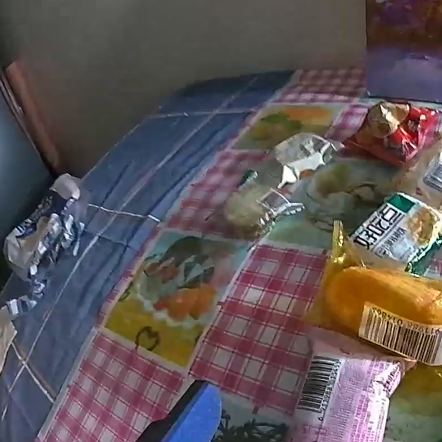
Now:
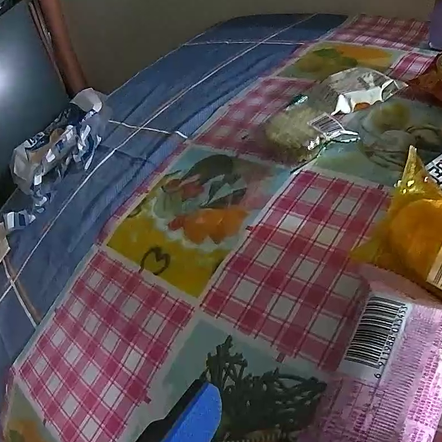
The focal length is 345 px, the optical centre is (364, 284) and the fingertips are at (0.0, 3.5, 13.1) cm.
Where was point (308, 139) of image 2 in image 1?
[258, 217]
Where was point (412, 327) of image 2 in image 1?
[345, 377]
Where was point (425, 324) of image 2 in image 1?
[356, 374]
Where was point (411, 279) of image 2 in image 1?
[349, 335]
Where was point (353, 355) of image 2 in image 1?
[302, 404]
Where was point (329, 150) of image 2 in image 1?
[278, 223]
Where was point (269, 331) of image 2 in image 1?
[244, 389]
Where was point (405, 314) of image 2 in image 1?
[339, 367]
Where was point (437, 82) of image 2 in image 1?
[371, 137]
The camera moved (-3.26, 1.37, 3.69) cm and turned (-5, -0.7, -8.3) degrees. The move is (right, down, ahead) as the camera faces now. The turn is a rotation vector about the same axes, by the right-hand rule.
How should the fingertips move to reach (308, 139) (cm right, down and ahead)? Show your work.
In image 1: (258, 217)
Lens distortion: significant, but it mostly cancels in the depth
Without the rotation = (258, 217) rotated by (5, 0.7, 8.3) degrees = (273, 171)
Disparity in x = 273 − 308 = -35 px
Pixels from centre = 273 − 364 = -91 px
Depth = (focal length × move right − pixels from centre × move ahead) / disparity = (345 × (-3.26) − (-91) × 3.69) / (-35) = (-1124.7 − (-335.79)) / (-35) = -788.91 / (-35) = 22.5 cm
Right of the camera ≈ -3.9 cm
Down from the camera ≈ -10.2 cm
From the fingertips = (right, down, depth) − fingertips = (-3.9, -10.2, 22.5) − (0.0, 3.5, 13.1) = (-3.9, -13.7, 9.4) cm
Between the fingers? no
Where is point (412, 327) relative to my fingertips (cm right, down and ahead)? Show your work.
In image 1: (345, 377)
Lens distortion: small
Without the rotation = (345, 377) rotated by (5, 0.7, 8.3) degrees = (339, 342)
Disparity in x = 339 − 412 = -73 px
Pixels from centre = 339 − 364 = -25 px
Depth = (focal length × move right − pixels from centre × move ahead) / disparity = (345 × (-3.26) − (-25) × 3.69) / (-73) = (-1124.7 − (-92.25)) / (-73) = -1032.45 / (-73) = 14.1 cm
Right of the camera = (x − centre x) × depth / focal length = (412 − 364) × 14.1 / 345 = 2.0 cm
Down from the camera = (y − centre y) × depth / focal length = (327 − 284) × 14.1 / 345 = 1.8 cm
From the fingertips = (right, down, depth) − fingertips = (2.0, 1.8, 14.1) − (0.0, 3.5, 13.1) = (2.0, -1.7, 1.0) cm
Between the fingers? maybe
